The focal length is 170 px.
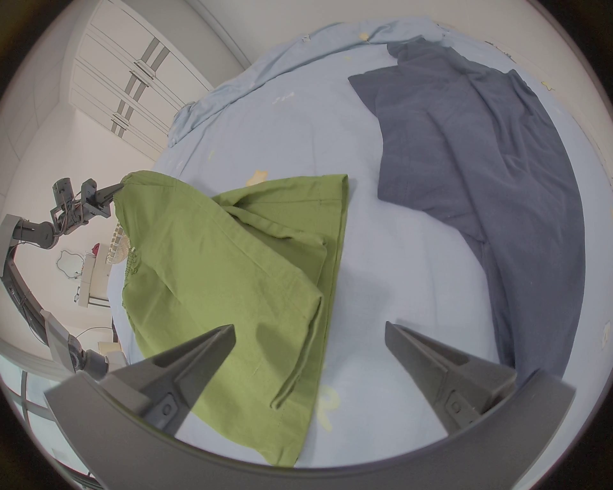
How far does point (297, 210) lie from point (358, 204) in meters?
0.054

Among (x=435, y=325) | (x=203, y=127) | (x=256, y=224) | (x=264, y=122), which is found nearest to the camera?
(x=435, y=325)

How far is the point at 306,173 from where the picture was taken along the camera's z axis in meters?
0.170

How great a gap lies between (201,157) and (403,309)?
18.97 inches

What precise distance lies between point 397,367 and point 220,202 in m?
0.235

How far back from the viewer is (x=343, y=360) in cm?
9.9

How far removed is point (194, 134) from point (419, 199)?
30.11 inches

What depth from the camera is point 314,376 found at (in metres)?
0.099

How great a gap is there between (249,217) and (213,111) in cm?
69.4

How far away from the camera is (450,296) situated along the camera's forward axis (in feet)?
0.276

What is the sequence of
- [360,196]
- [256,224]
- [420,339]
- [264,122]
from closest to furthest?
[420,339], [360,196], [256,224], [264,122]

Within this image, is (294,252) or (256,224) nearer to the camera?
(294,252)

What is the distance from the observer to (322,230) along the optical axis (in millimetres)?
133

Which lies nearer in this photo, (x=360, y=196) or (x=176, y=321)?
(x=360, y=196)

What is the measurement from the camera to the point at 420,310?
9.0 centimetres

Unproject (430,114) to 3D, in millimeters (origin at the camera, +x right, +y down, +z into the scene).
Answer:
(132, -137, 117)

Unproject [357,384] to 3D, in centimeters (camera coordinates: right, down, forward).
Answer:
(3.5, 9.5, 8.9)

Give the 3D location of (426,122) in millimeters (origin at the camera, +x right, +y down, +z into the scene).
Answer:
(121, -122, 117)

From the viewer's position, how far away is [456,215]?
0.091 m

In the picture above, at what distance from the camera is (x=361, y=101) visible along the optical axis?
18.1 centimetres

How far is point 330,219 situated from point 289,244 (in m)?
0.041

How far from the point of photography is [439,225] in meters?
0.100

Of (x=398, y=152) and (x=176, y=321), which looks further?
(x=176, y=321)
